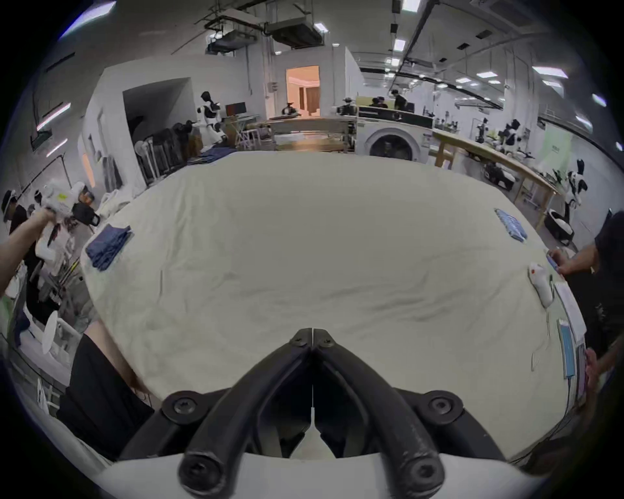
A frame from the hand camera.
Q1. What depth does the camera see pixel (165, 351) at (millimetres)? Format: JSON
A1. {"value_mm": 190}

Q2. pixel (180, 160) further than 3000mm from cam
Format: JSON
A2. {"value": true}

Q3. Judging by depth only, is pixel (243, 308) nearer to the viewer than pixel (198, 161)? Format: JSON
A3. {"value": true}

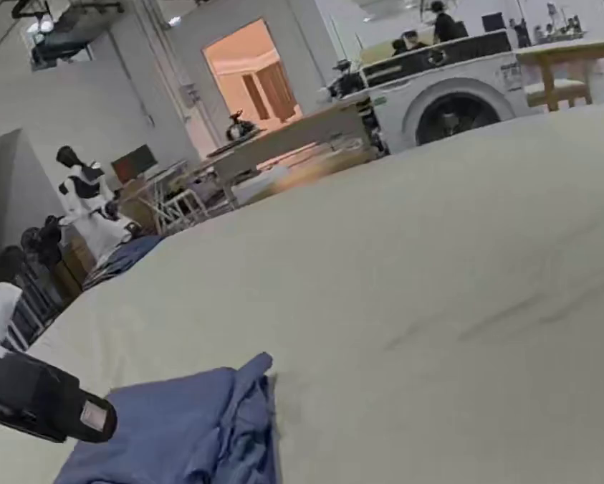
Q4. What depth does the camera see pixel (230, 110) at (millimetres)? Format: JSON
A4. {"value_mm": 6757}

Q5. pixel (248, 15) further than 3000mm from cam
Format: JSON
A5. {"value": true}

Q6. Judging by depth only, is pixel (501, 125) nearer to the viewer than pixel (332, 243)? Format: JSON
A6. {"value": false}

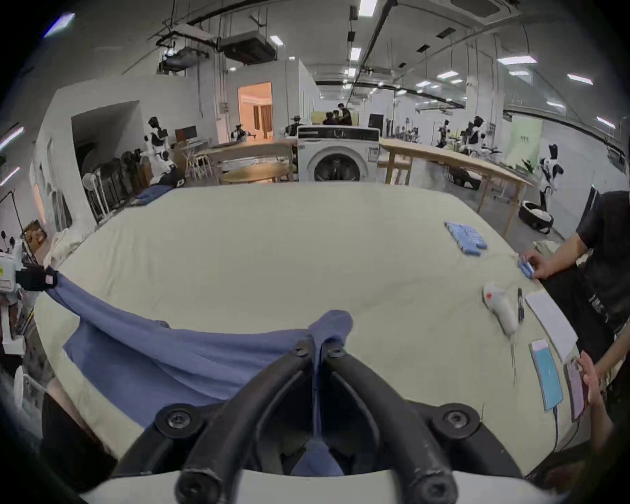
Q7. What depth does the camera see pixel (422, 269) at (millimetres)? Format: JSON
A7. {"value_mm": 406}

Q8. pixel (415, 268) further than 700mm from cam
Format: JSON
A8. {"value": false}

Q9. Judging by depth only, is pixel (457, 237) nearer to the viewer than pixel (210, 183)? Format: JSON
A9. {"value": true}

